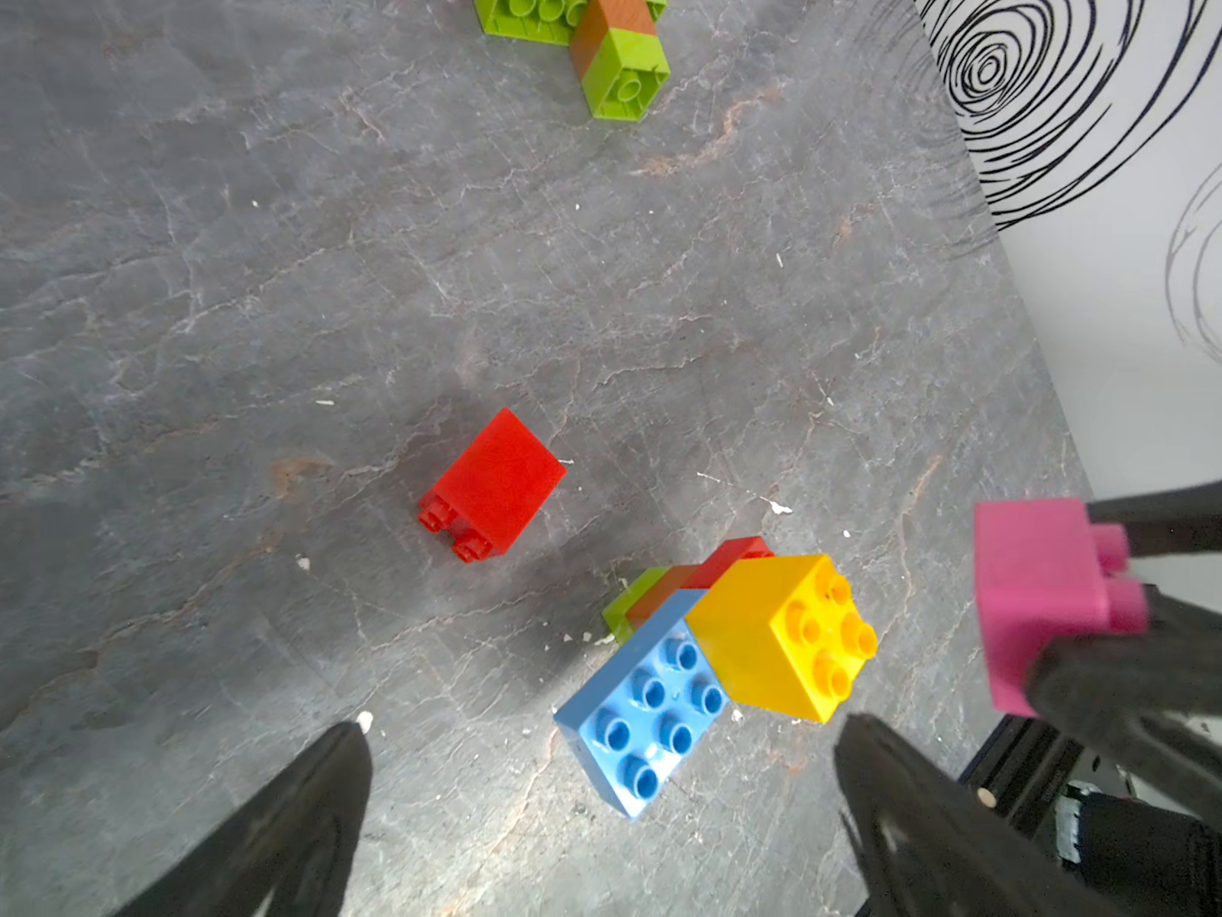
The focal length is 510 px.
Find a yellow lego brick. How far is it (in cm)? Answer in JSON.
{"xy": [779, 628], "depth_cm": 14.0}
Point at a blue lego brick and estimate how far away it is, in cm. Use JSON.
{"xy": [636, 717], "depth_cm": 15.6}
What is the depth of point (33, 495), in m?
0.143
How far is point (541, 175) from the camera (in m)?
0.249
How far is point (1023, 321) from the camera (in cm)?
49.1
